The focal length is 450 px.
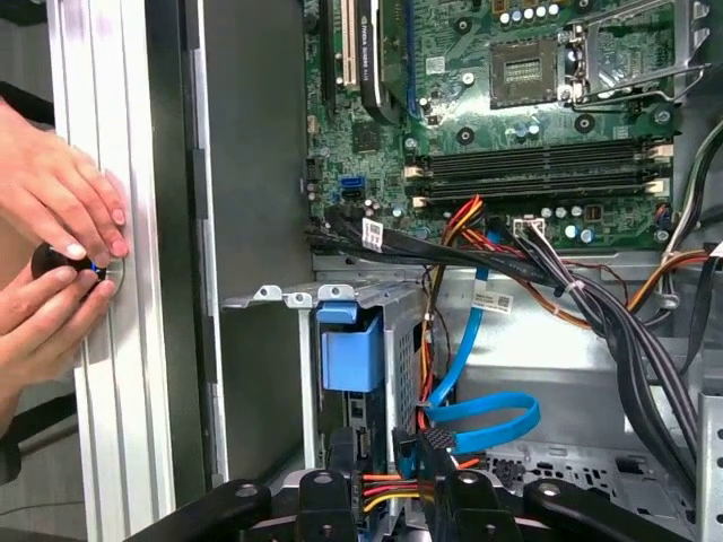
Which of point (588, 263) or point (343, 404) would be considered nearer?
point (343, 404)

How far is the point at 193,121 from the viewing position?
0.20m

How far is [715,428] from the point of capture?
152 millimetres

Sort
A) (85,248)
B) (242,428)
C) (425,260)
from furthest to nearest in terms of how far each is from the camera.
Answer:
1. (85,248)
2. (425,260)
3. (242,428)

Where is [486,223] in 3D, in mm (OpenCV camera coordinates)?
(81, -34, 287)

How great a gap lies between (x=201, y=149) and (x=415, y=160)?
0.15 meters

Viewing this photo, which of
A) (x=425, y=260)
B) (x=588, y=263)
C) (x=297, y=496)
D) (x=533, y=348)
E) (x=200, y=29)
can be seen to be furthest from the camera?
(x=533, y=348)

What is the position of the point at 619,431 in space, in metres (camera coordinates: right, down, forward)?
(0.180, 0.108, 0.306)

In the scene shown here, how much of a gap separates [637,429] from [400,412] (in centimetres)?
10.4

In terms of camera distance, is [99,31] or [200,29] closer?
[200,29]

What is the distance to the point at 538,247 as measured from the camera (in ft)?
0.82

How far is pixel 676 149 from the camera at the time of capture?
27.5 centimetres

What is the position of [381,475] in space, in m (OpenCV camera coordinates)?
(0.010, 0.089, 0.198)

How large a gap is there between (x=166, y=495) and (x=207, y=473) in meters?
0.29

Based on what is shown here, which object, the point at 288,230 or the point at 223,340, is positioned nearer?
the point at 223,340

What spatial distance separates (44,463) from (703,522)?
184.5 centimetres

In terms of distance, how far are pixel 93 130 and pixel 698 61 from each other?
1.619 feet

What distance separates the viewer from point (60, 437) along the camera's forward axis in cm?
123.5

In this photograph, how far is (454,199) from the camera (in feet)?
0.94

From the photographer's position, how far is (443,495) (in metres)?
0.12

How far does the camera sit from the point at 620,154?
0.897 ft

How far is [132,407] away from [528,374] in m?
0.38

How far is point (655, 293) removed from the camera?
0.26 metres
